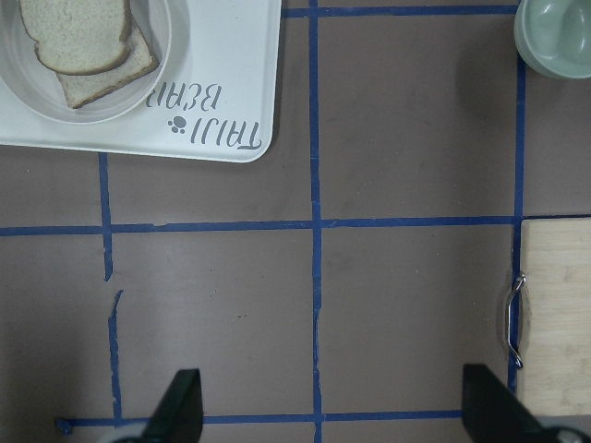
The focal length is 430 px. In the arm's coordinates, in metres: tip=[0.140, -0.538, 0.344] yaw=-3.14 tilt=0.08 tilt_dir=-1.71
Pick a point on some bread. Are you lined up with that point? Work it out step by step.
Bread: pixel (80, 36)
Spot straight below the gripper: (305, 260)
Offset right in the image ~ -0.227 m
Offset up in the image ~ 0.242 m
Image right, in the arm's axes = (cos(yaw), sin(yaw)) = (cos(-3.14), sin(-3.14)) = (-1.000, -0.002)
Image up, in the arm's axes = (-sin(yaw), cos(yaw)) = (0.002, -1.000)
Move = offset right * image right + offset up * image up = -0.227 * (-1.000, -0.002) + 0.242 * (0.002, -1.000) = (0.227, -0.242) m
Target = tip + move = (0.140, -0.538) + (0.227, -0.242) = (0.367, -0.780) m
Length of the move = sqrt(0.227**2 + (-0.242)**2) = 0.332 m
Lined up (within 0.02 m)? 0.332 >= 0.02, so no
